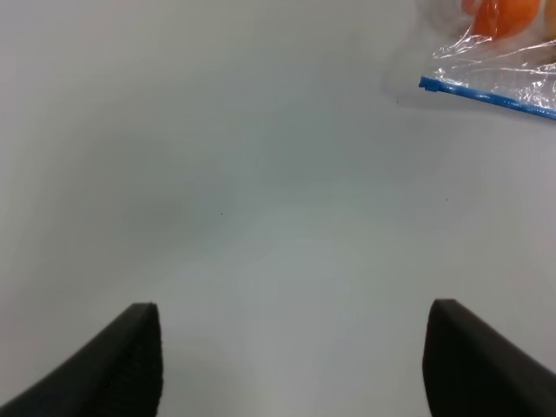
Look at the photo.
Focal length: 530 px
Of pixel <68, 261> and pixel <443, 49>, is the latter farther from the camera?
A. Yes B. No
A
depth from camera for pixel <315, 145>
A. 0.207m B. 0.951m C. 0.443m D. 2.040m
C
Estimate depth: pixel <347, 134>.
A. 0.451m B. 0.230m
A
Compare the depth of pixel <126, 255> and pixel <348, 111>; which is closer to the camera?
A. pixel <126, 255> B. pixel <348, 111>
A
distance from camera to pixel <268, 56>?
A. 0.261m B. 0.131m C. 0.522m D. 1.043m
C
